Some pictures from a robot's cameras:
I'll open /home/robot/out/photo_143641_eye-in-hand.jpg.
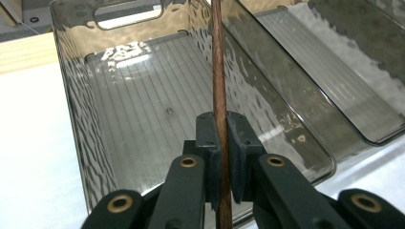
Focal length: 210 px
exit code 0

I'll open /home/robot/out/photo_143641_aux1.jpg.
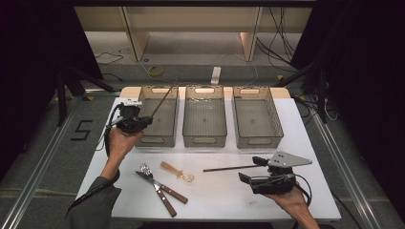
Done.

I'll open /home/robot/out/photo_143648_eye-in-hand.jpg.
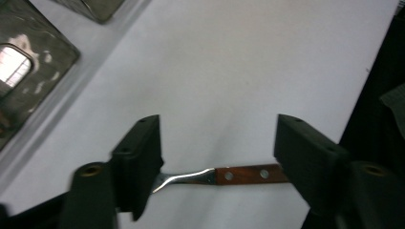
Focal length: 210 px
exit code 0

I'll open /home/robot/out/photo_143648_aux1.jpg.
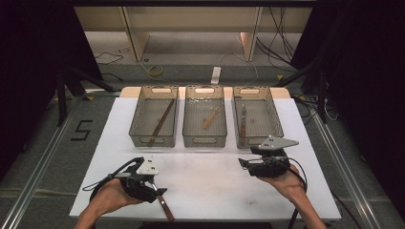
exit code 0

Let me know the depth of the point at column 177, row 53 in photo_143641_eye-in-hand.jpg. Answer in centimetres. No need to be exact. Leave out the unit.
28
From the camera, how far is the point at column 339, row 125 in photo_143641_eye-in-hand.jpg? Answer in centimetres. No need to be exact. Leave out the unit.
16
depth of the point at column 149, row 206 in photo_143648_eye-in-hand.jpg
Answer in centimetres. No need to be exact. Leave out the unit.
16
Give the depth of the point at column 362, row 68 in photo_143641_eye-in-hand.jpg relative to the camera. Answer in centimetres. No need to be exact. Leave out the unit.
28
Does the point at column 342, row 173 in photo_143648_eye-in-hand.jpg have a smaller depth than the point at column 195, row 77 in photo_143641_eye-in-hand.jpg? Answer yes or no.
Yes
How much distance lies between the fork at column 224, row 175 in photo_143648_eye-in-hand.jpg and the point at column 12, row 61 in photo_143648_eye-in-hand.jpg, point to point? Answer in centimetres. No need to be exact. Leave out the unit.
18
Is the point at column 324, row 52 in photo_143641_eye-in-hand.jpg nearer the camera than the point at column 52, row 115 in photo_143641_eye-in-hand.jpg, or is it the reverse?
point at column 52, row 115 in photo_143641_eye-in-hand.jpg
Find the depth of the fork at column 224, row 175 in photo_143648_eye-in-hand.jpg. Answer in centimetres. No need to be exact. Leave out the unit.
16
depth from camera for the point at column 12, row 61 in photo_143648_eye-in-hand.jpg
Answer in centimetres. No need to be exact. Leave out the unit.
15
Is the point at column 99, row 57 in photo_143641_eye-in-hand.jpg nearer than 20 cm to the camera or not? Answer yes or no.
No
